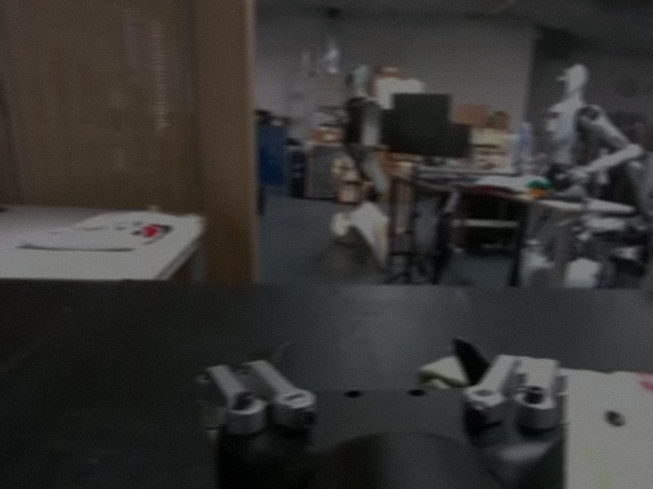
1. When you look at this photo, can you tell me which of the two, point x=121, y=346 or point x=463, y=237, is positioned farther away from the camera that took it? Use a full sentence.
Measured from the camera, the farther of point x=121, y=346 and point x=463, y=237 is point x=463, y=237.
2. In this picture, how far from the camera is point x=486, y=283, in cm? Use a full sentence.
Point x=486, y=283 has a depth from the camera of 310 centimetres.
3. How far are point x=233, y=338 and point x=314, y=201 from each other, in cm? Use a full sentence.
The 3D distance between point x=233, y=338 and point x=314, y=201 comes to 579 centimetres.
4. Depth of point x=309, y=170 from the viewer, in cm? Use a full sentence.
The estimated depth of point x=309, y=170 from the camera is 646 centimetres.
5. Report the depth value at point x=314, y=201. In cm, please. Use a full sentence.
The distance between the lens and point x=314, y=201 is 624 centimetres.
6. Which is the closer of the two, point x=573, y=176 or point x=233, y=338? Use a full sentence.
Between point x=573, y=176 and point x=233, y=338, the lens is nearest to point x=233, y=338.
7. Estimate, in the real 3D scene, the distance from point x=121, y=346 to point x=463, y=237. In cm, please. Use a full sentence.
A string stretched from point x=121, y=346 to point x=463, y=237 would measure 389 centimetres.
